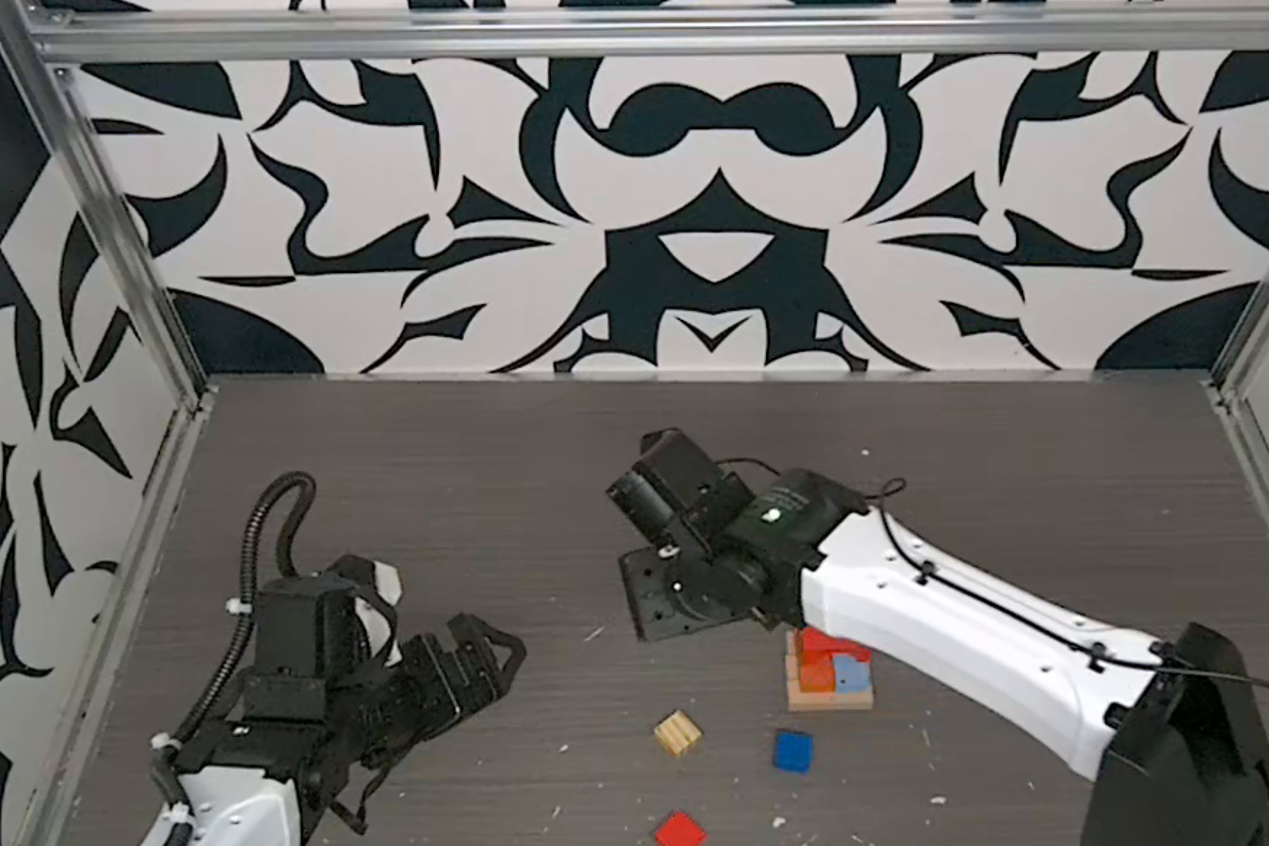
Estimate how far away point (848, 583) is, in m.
0.59
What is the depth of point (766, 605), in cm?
64.2
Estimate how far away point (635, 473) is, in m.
0.69
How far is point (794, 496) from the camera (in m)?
0.63
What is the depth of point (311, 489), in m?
0.72
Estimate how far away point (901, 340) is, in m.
1.25
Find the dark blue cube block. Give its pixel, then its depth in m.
(798, 752), 0.949 m
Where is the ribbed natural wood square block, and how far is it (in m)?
(676, 731), 0.947 m
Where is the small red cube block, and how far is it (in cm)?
(679, 836), 89.6 cm
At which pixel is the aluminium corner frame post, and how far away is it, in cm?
(153, 288), 116.7 cm
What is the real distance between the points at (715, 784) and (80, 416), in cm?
71.0
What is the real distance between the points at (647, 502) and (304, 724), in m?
0.24
